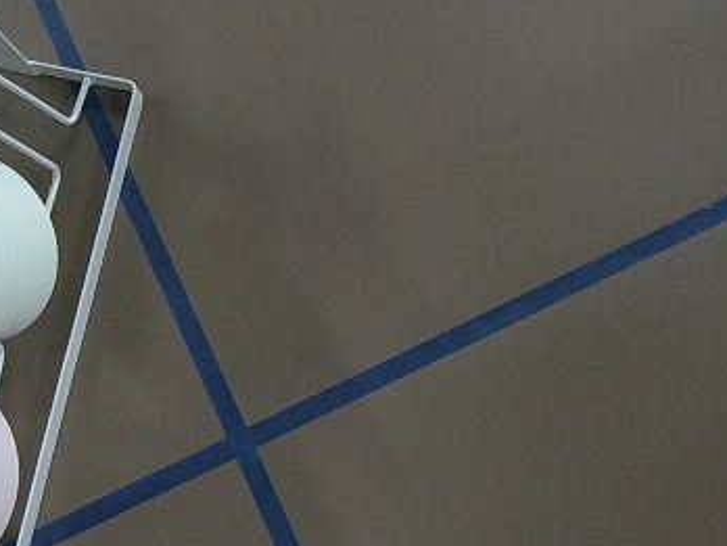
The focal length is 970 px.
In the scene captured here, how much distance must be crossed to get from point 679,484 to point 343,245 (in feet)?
0.58

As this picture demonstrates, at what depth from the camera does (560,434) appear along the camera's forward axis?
434 millimetres

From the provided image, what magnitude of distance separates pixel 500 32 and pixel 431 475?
0.21 m

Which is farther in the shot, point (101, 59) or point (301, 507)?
point (101, 59)

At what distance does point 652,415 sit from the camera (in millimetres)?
435

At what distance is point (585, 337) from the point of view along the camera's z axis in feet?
1.45

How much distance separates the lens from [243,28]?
0.47 m

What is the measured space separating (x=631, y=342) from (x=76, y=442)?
0.25 meters

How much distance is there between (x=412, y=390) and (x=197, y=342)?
0.329ft

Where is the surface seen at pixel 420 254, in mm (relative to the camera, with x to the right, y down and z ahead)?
(26, -9, 448)

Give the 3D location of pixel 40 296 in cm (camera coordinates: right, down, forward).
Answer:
(-12.2, 0.9, 36.1)

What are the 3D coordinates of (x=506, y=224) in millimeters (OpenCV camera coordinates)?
(65, -22, 449)

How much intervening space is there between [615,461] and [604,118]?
0.506 ft

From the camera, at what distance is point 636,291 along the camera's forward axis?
0.44 m

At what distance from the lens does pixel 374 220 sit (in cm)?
45.1

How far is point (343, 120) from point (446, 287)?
93mm

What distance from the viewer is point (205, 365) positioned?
443 mm

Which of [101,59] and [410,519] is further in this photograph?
[101,59]

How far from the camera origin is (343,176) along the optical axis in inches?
17.90

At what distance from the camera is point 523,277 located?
44.5cm
